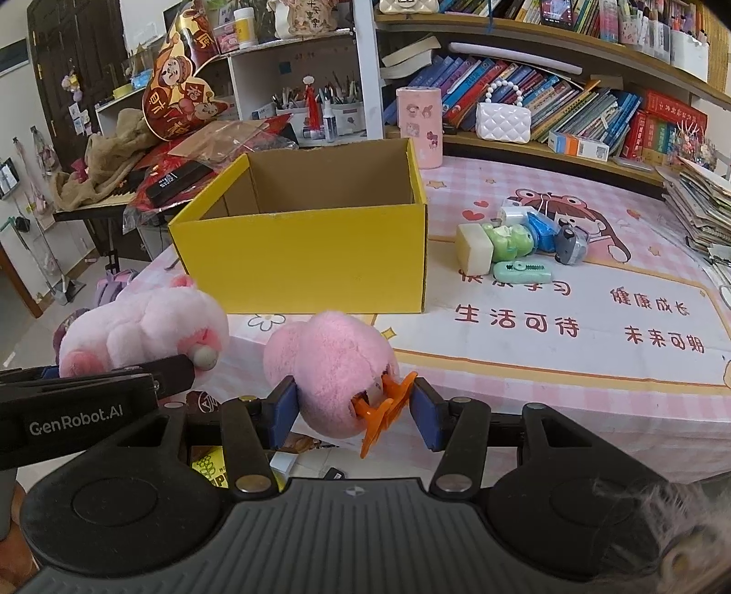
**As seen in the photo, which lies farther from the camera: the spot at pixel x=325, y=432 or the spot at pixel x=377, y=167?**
The spot at pixel x=377, y=167

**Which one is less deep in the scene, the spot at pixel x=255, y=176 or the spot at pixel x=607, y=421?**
The spot at pixel x=607, y=421

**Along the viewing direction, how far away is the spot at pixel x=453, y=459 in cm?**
Approx. 6.5 centimetres

